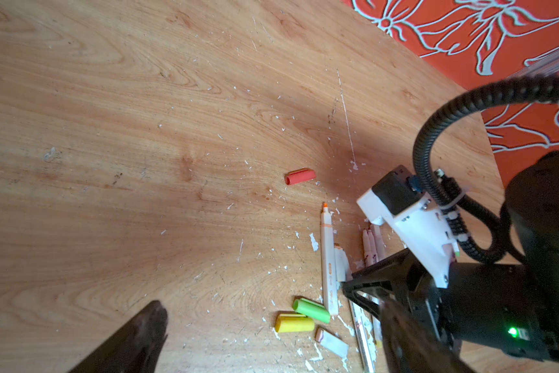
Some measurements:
To back the gripper away from the green cap @ (304, 306) along the image's horizontal axis, should it move left or right? Answer: Left.
The gripper won't move. Which way, right or left in this image, does the yellow cap @ (291, 321) have to travel to get in line with it? Answer: Left.
Moving left or right — which one takes the gripper away from the red cap @ (299, 175)? Answer: Left.
Vertically in the frame, which direction is the red cap @ (299, 175) from the green cap @ (304, 306): down or up? Answer: Up.
In this image, which way should the gripper move vertically to get farther from the yellow cap @ (291, 321)? Answer up or down. Answer: Up.
